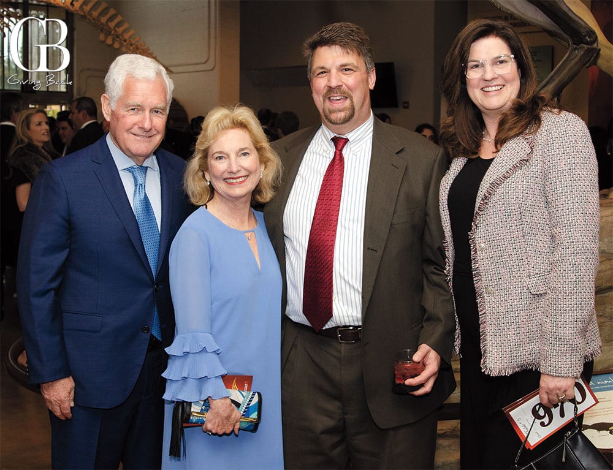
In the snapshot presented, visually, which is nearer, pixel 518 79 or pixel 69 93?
pixel 518 79

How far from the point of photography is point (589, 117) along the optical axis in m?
9.30

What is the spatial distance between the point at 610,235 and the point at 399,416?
5.92ft

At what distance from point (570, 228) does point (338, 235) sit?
0.75m

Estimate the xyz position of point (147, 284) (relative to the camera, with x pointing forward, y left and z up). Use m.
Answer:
(2.21, 0.54, -0.17)

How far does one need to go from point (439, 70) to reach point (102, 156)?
9790mm

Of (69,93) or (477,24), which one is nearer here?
(477,24)

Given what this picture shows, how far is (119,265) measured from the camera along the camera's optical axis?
7.09 feet

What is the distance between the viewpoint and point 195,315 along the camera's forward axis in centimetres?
204

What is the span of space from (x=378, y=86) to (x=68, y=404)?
1007cm

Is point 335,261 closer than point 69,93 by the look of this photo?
Yes

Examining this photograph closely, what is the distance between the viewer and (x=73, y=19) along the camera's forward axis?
8617 millimetres

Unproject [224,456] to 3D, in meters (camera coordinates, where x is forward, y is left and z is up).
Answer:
(2.17, 0.27, -0.74)

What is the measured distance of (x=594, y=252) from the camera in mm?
1950

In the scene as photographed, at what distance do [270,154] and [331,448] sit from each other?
1.07 meters

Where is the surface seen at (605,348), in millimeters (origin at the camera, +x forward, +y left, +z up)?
(3428, -1568, -595)

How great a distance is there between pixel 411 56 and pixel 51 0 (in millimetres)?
6307

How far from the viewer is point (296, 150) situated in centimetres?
253

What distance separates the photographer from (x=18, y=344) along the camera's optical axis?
116 inches

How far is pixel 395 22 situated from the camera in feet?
37.2

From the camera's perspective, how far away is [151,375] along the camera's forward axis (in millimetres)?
2293
